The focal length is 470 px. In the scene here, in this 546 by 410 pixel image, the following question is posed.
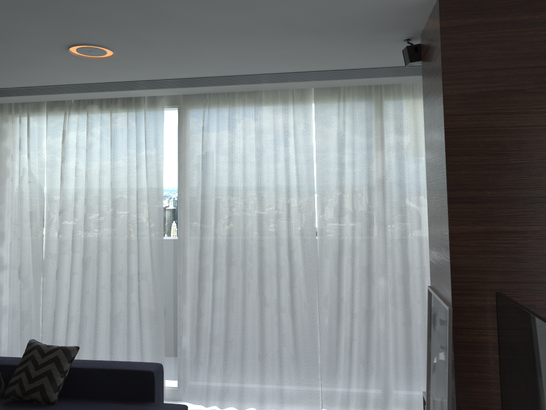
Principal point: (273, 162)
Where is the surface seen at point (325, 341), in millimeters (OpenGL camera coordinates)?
(411, -1397, -3690)

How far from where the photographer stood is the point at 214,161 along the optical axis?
13.0ft

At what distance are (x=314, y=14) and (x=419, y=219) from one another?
2008 mm

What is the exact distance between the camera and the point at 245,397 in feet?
12.2

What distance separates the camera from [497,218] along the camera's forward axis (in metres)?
1.98

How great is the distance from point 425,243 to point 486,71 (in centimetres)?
193

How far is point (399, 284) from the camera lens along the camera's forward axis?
11.9 ft

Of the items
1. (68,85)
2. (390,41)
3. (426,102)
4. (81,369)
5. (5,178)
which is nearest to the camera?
(426,102)

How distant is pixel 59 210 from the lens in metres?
4.08

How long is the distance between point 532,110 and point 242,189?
2344 mm

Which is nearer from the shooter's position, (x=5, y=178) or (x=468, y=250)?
(x=468, y=250)

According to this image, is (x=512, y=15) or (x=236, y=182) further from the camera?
(x=236, y=182)

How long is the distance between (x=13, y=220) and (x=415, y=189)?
11.4 ft

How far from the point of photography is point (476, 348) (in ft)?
6.40

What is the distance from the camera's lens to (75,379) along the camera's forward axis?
3.33m

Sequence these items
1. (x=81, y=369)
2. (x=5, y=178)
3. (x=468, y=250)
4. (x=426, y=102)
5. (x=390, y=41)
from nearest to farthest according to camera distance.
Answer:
(x=468, y=250) → (x=426, y=102) → (x=390, y=41) → (x=81, y=369) → (x=5, y=178)

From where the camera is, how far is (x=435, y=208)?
2.28 meters

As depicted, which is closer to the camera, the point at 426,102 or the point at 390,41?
the point at 426,102

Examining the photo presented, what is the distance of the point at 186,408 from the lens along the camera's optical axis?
313cm

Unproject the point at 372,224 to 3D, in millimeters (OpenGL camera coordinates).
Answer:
(773, -478, -3659)

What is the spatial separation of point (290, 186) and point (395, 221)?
868 millimetres

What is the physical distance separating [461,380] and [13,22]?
8.62 feet

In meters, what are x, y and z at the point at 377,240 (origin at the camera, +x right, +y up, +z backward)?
(0.82, -0.61, -3.70)
